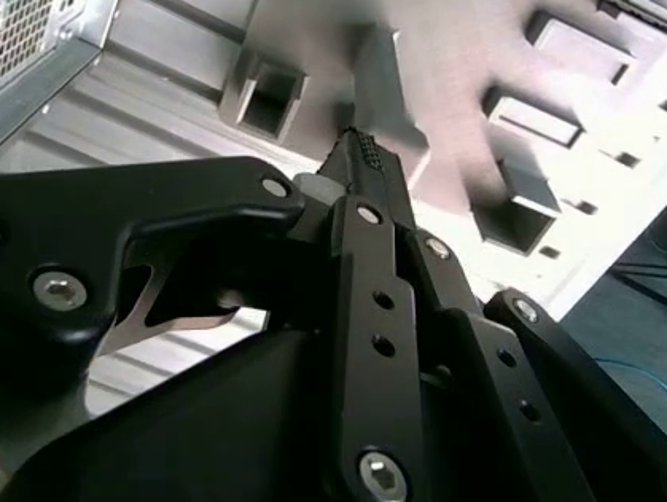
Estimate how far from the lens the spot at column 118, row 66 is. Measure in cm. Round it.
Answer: 36 centimetres
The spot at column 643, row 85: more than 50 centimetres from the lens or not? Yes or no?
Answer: No
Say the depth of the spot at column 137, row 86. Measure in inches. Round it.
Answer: 15 inches
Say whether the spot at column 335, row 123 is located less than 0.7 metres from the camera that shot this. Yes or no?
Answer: Yes
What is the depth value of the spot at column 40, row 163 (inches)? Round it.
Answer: 16 inches
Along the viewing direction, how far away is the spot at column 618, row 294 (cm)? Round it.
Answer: 150 centimetres
